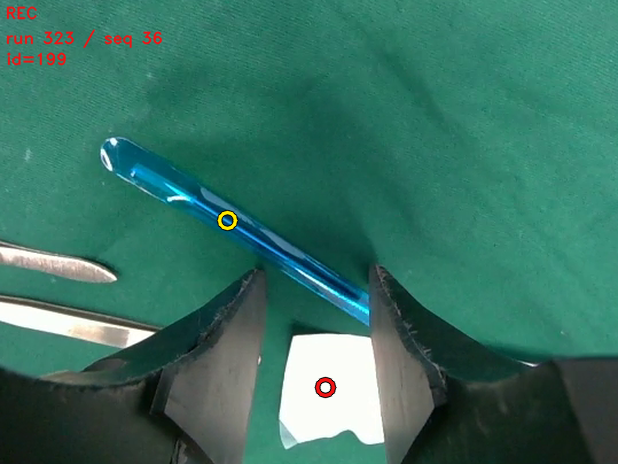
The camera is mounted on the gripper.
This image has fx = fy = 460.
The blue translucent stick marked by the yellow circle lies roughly 3.4cm from the fingertips.
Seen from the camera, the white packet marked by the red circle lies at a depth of 17.4cm.
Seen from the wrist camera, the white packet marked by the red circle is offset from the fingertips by 0.2cm right.
